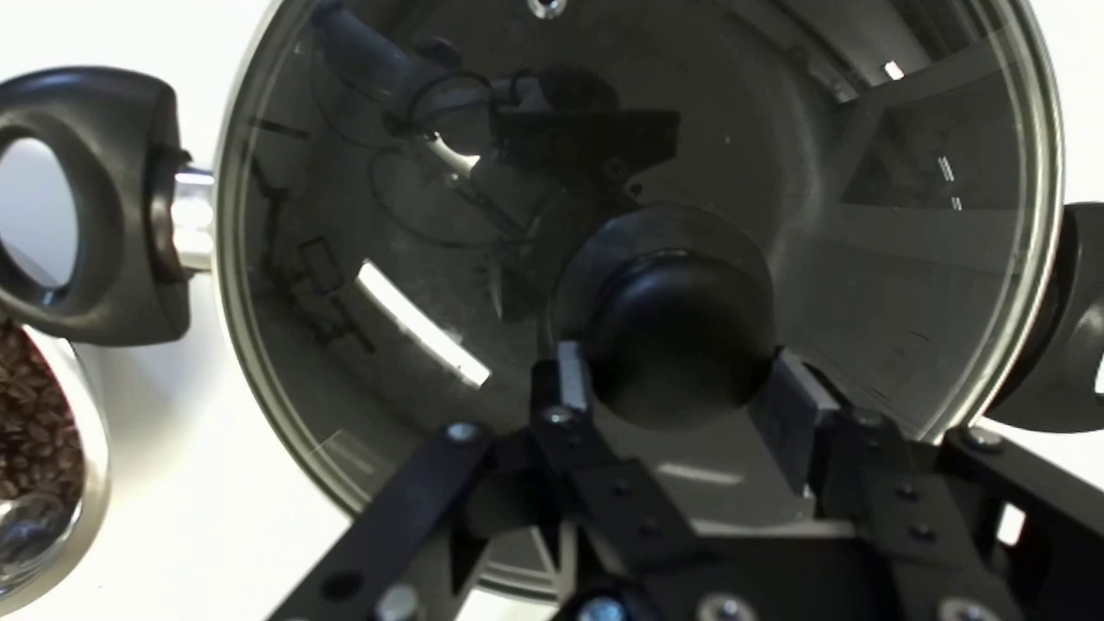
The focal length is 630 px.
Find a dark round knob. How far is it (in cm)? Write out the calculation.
Pixel: (677, 329)
Edge pixels: (587, 340), (774, 340)
Span in pixels = 774 - 587 = 187 px
Actual span ~ 4.5 cm
Depth = focal length * actual span / span in pixels = 630 * 4.5 / 187 = 15.2 cm
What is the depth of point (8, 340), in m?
0.27
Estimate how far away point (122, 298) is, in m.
0.18
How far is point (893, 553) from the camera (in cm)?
8.3
